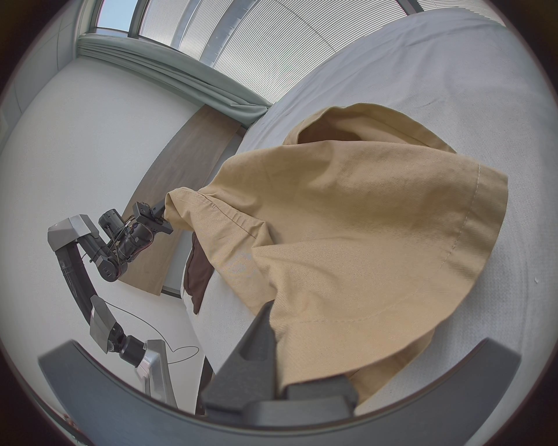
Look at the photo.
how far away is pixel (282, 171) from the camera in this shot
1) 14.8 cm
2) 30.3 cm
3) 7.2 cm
1)
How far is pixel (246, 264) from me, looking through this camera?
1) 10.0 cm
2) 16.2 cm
2)
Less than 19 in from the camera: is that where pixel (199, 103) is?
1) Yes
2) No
2)
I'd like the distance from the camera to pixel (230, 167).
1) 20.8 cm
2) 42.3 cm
1)
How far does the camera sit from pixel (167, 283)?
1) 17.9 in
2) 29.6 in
2)
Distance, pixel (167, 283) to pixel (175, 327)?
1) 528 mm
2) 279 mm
2)
